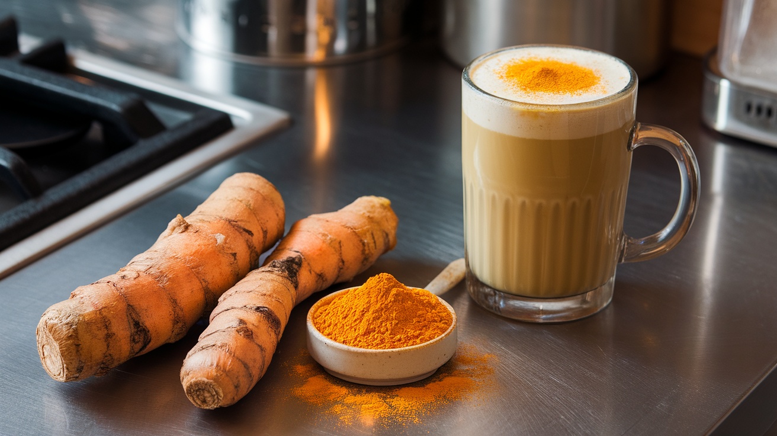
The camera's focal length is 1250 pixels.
The 3D distance between the white ceramic bowl at pixel (379, 359) and the glass mug at pixel (555, 180) comes to twelve centimetres.
The range from the camera to the glass mug at pixel (555, 180) is fifty-eight centimetres.
At full length, the white ceramic bowl at pixel (379, 359) measures close to six centimetres.
The fresh turmeric root at pixel (162, 282) has a depth from the camera of fifty-seven centimetres.
The width of the glass mug at pixel (555, 180) is eleven centimetres.
